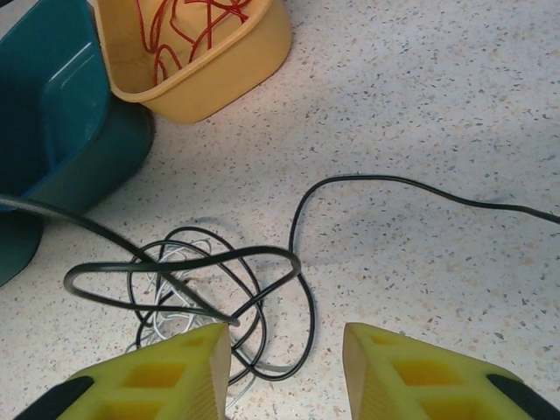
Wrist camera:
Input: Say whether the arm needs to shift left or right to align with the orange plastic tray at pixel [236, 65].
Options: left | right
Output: left
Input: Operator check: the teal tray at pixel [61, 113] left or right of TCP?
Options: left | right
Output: left
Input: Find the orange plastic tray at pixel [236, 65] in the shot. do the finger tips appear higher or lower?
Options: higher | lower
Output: lower
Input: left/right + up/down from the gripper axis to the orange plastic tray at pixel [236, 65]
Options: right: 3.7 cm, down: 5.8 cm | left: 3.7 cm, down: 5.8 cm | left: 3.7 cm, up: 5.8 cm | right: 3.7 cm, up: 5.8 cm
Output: left: 3.7 cm, up: 5.8 cm
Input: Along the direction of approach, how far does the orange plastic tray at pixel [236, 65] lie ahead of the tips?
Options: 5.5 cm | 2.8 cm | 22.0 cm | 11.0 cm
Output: 22.0 cm
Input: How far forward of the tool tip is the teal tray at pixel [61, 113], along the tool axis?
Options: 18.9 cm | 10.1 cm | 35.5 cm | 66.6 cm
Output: 35.5 cm
